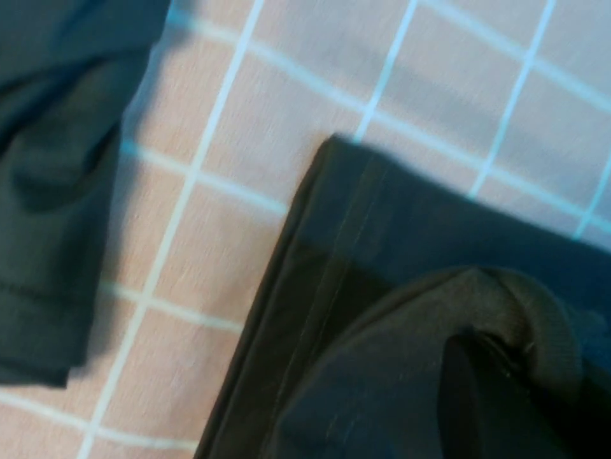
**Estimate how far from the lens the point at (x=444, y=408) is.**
~117 millimeters

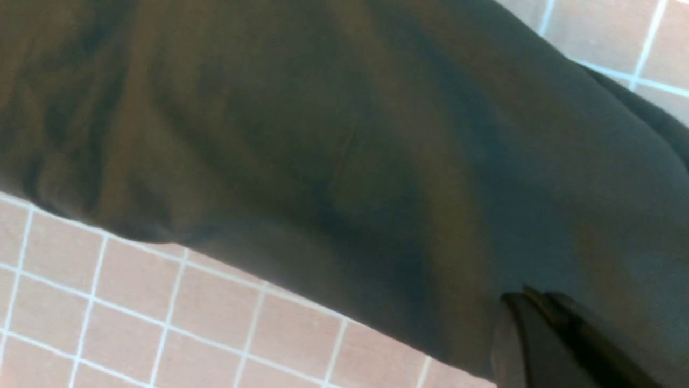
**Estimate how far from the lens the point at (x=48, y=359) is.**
~285 millimeters

